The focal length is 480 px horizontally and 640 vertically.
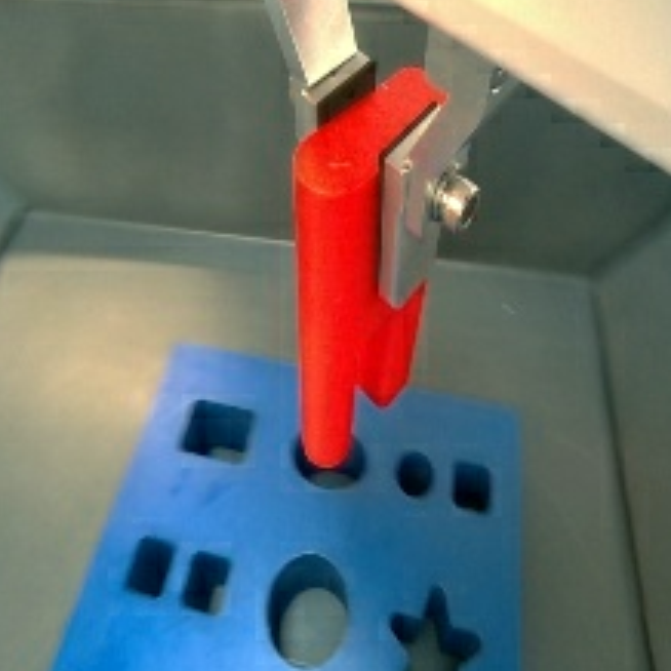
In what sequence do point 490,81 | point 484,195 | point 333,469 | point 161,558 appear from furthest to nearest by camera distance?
1. point 484,195
2. point 333,469
3. point 161,558
4. point 490,81

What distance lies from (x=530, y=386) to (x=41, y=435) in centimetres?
36.9

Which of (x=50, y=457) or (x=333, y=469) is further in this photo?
(x=50, y=457)

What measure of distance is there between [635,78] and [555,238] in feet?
1.190

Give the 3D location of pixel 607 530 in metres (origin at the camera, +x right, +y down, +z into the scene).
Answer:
(0.179, 0.097, 0.309)

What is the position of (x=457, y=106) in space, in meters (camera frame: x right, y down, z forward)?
(0.026, -0.037, 0.103)

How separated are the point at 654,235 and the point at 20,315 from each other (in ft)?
1.711

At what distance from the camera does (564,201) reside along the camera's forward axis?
37.6cm

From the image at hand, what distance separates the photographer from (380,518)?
10.58 inches

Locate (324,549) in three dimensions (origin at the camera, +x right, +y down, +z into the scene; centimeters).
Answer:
(-0.6, 8.8, 26.2)

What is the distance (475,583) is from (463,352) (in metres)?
0.157

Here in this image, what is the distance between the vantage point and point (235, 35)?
0.353 m

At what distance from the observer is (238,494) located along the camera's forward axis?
0.915 ft

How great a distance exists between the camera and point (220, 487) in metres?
0.281

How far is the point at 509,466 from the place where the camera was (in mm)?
280

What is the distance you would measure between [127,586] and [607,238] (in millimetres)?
391

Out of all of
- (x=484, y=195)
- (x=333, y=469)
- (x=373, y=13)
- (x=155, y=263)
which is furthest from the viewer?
(x=155, y=263)

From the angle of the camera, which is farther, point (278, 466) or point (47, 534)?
point (47, 534)

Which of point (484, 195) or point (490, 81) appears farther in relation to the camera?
point (484, 195)

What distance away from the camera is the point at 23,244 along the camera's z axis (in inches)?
17.91

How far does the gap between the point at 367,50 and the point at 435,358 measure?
0.182 metres

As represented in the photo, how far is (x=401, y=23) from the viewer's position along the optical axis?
0.343 meters

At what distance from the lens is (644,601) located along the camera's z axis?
280mm
